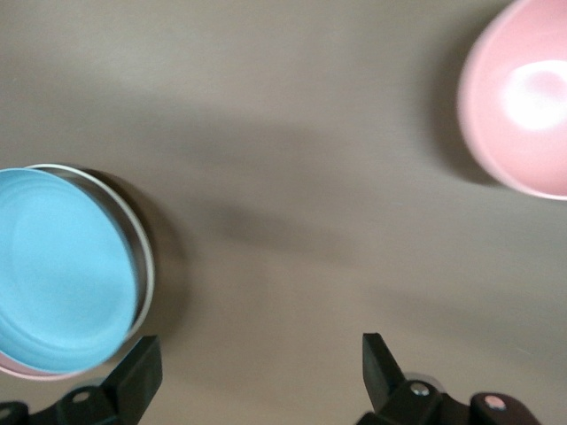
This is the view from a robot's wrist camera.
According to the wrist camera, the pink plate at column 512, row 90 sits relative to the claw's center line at 13.8 centimetres up.
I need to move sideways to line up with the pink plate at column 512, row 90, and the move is 17.6 centimetres right.
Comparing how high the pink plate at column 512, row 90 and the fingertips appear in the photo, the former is higher.
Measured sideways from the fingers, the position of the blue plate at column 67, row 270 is 20.4 centimetres left.
